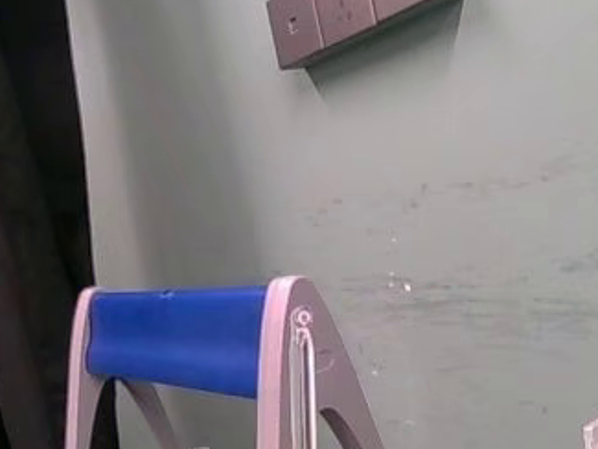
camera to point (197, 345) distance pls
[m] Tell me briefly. Maybe 0.49 meters.
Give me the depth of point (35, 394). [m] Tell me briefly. 0.95 meters or so.
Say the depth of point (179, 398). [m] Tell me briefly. Depth: 1.31 meters.
